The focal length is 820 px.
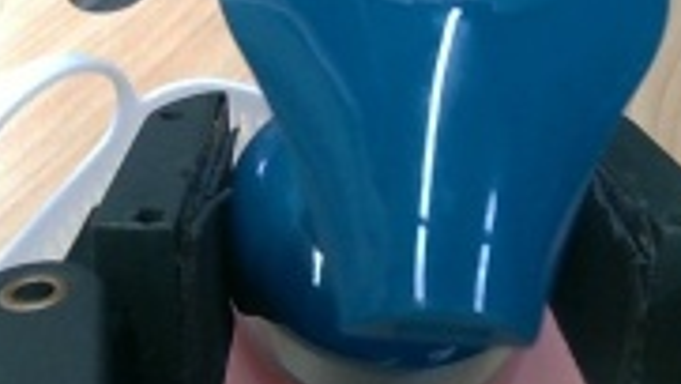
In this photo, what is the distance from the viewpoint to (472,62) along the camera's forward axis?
0.072 m

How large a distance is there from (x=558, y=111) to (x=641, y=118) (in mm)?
358

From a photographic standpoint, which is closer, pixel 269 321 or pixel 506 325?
pixel 506 325

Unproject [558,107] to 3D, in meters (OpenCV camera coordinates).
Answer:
(0.020, -0.008, 0.075)

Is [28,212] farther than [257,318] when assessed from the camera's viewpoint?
Yes

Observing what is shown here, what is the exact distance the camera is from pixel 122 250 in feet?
0.262

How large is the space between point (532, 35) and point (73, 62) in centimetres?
19.8

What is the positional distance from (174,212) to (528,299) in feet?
0.116

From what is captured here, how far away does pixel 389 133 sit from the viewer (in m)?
0.073

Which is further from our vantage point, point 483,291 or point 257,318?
point 257,318

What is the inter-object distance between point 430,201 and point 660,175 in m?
0.034

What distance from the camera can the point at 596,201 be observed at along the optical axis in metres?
0.093

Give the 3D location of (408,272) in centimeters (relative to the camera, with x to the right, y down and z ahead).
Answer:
(0.6, 0.7, 7.2)

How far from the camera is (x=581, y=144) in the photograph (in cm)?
7.7

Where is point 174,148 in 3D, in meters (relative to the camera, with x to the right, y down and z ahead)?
(-0.019, -0.005, 0.096)

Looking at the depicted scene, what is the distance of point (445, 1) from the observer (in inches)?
2.87

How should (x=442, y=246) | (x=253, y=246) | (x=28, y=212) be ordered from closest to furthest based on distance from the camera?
(x=442, y=246)
(x=253, y=246)
(x=28, y=212)

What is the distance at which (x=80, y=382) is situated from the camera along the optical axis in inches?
2.51

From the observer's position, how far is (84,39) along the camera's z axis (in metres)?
0.445

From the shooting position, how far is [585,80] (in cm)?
7.6

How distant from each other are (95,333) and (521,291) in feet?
0.123

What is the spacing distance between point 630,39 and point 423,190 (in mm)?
25

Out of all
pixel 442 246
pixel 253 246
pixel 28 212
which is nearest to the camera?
pixel 442 246
